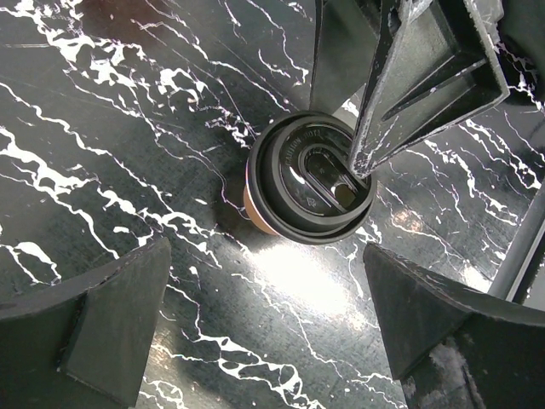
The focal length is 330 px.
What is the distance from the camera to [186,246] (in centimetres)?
28.4

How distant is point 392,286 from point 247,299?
19.2cm

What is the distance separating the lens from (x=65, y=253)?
0.854ft

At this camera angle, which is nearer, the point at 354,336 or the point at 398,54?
the point at 398,54

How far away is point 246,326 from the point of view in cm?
28.6

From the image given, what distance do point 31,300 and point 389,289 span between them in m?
0.110

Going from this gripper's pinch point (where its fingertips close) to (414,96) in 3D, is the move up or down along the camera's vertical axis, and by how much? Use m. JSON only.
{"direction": "up", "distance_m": 0.072}

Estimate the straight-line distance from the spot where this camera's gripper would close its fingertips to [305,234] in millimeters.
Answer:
63

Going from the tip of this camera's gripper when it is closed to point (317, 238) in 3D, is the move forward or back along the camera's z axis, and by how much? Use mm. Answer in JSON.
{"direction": "forward", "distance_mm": 62}

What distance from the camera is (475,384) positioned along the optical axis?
7.1 centimetres

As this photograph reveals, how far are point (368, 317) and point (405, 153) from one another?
0.173m

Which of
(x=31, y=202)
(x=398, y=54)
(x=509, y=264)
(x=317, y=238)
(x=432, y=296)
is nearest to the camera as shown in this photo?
(x=432, y=296)

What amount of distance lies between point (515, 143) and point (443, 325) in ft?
1.342

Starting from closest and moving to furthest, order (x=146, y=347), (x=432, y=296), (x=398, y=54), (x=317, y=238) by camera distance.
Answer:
(x=432, y=296) → (x=146, y=347) → (x=398, y=54) → (x=317, y=238)

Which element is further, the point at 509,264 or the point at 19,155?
the point at 509,264

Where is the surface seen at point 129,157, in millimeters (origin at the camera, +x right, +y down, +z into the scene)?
(-123, -43, 283)

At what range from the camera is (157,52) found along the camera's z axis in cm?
30.2

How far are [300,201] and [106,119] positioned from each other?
194 millimetres

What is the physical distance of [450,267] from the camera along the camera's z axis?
34.5 cm

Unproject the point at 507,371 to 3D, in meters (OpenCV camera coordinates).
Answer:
(0.044, 0.031, 0.061)

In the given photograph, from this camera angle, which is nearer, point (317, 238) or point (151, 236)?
point (317, 238)

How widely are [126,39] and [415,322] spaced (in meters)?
0.323

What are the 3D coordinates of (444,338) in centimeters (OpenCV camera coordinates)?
(4.3, 3.3, 8.3)

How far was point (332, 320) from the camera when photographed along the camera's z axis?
0.306m

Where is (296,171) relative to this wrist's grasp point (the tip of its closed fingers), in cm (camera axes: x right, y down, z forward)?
(1.6, -4.1, 5.1)

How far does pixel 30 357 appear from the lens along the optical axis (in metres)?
0.063

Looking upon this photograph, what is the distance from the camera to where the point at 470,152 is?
0.373m
